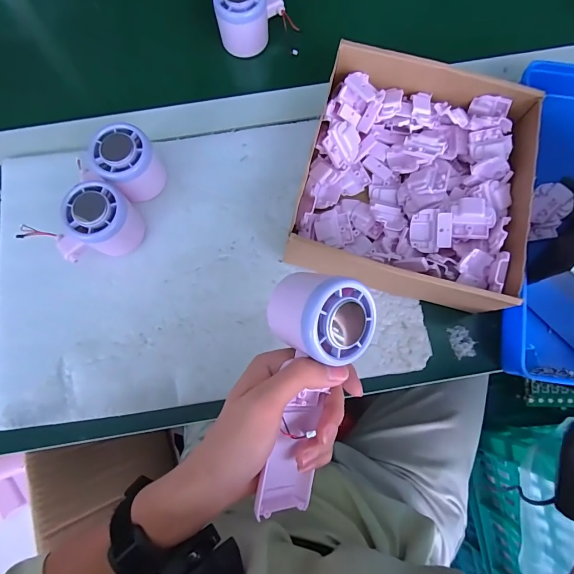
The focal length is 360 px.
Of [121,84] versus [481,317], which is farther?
[121,84]

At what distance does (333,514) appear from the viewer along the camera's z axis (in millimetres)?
394

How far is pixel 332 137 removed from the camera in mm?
342

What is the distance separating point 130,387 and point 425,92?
1.318 ft

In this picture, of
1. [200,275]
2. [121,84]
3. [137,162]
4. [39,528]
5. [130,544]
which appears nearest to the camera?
[130,544]

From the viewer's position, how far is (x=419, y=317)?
0.351 meters

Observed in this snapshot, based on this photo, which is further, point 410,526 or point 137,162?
point 410,526

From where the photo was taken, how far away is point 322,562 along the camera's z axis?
29.7cm

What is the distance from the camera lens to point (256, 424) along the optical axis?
21.6 cm

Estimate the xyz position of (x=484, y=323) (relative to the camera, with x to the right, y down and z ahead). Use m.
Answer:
(0.196, 0.036, 0.361)

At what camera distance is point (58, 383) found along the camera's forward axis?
341 millimetres

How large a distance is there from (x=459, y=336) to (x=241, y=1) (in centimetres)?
41.1

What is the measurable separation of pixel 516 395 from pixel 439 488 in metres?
0.297

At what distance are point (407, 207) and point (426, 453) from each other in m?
0.327

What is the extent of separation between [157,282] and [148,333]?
52 mm

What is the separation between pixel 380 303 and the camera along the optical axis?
1.163 ft

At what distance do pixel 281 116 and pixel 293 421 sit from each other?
35.0 centimetres

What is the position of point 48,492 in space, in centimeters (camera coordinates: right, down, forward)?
(-27.5, 23.6, 41.9)

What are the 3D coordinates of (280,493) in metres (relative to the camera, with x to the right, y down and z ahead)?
(-0.004, 0.144, 0.255)

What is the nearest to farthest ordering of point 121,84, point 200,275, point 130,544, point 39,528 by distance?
1. point 130,544
2. point 200,275
3. point 39,528
4. point 121,84

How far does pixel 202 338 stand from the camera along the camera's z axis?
13.79 inches

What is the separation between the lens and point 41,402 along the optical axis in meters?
0.340

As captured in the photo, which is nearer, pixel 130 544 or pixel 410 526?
pixel 130 544
